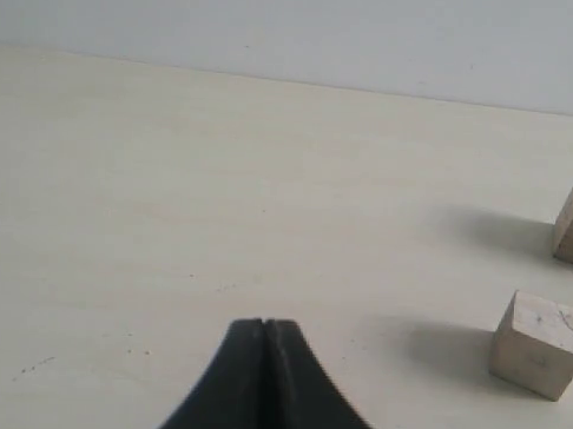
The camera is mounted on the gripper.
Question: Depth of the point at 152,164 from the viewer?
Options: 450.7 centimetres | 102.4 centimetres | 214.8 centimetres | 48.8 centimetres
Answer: 48.8 centimetres

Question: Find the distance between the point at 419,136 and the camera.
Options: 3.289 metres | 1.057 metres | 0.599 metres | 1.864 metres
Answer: 0.599 metres

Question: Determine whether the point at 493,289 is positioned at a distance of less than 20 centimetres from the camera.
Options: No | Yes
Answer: No

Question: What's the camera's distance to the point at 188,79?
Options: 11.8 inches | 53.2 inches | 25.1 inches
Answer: 25.1 inches

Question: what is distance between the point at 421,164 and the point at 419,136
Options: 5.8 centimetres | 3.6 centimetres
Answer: 5.8 centimetres

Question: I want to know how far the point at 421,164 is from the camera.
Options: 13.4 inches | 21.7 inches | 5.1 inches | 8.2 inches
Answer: 21.7 inches

